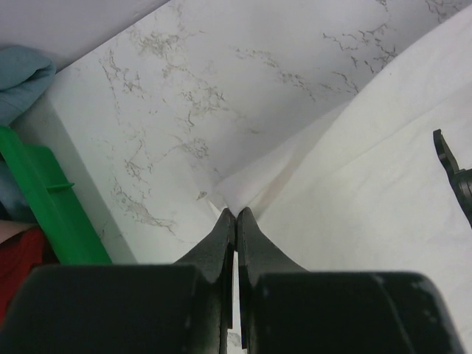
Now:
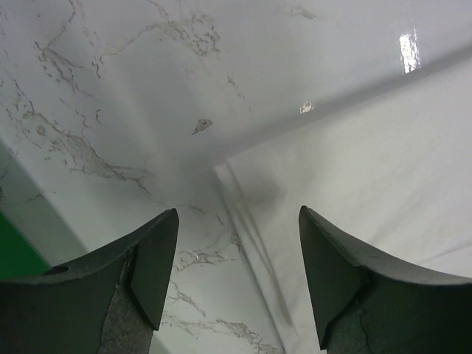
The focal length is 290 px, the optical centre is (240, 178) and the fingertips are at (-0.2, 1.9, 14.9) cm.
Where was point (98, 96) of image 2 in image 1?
[150, 182]
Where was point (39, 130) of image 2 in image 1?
[122, 200]
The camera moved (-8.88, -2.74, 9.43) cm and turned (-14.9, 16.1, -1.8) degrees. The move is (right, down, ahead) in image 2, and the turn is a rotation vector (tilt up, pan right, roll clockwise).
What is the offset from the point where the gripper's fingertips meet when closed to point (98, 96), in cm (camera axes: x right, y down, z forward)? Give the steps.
Same point in image 1: (150, 182)
Lens distortion: small
Corrected for the turn = (150, 182) rotated by (14.9, -16.1, 1.8) degrees = (45, 95)
Shift in x = 45 - 98 = -53 px
Pixels from centre = 45 - 240 = -195 px
Depth = (focal length * move right - pixels from centre * move ahead) / shift = (290 * (-8.88) - (-195) * 9.43) / (-53) = (-2575.2 - (-1838.85)) / (-53) = -736.35 / (-53) = 13.9 cm
Right of the camera = (x - centre x) * depth / focal length = (98 - 240) * 13.9 / 290 = -6.8 cm
Down from the camera = (y - centre y) * depth / focal length = (96 - 178) * 13.9 / 290 = -3.9 cm
From the fingertips = (right, down, depth) - fingertips = (-6.8, -3.9, 13.9) - (-0.2, 1.9, 14.9) = (-6.6, -5.8, -1.0) cm
Would closing now pinch that exact spot? no
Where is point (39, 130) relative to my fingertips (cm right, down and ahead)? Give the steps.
Same point in image 1: (122, 200)
Lens distortion: small, but the shift is too small to rely on once the turn is undone
Depth ≈ 13.9 cm
Right of the camera ≈ -9.8 cm
Down from the camera ≈ -2.3 cm
From the fingertips = (right, down, depth) - fingertips = (-9.8, -2.3, 13.9) - (-0.2, 1.9, 14.9) = (-9.6, -4.2, -1.0) cm
Would closing now pinch that exact spot? no
